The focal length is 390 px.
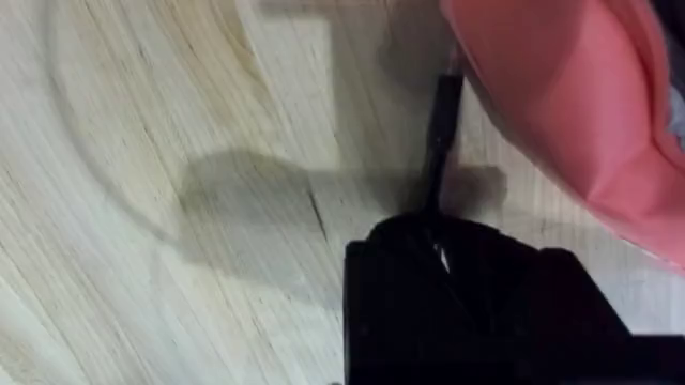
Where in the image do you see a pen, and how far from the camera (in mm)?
[441,133], 185 mm

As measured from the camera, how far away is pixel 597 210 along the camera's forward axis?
144 millimetres

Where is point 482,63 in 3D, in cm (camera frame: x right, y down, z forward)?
(5.9, -5.5, 16.2)

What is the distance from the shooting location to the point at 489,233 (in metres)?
0.18

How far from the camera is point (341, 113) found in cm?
18.4

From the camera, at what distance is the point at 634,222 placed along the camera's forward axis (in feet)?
0.46

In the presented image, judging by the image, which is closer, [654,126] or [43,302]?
[654,126]

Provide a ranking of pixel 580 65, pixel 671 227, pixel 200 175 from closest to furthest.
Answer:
1. pixel 580 65
2. pixel 671 227
3. pixel 200 175

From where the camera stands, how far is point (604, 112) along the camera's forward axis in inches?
4.56

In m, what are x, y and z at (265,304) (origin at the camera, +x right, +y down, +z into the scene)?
(-0.044, 0.064, 0.231)

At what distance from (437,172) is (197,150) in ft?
0.39

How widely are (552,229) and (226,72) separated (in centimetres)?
18.6

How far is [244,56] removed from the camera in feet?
0.57

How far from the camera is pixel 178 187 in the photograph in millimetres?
199

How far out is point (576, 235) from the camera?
0.700 feet

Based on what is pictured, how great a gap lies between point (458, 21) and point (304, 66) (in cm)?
6.7

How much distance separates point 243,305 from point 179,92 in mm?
125

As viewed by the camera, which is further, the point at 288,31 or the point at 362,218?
the point at 362,218
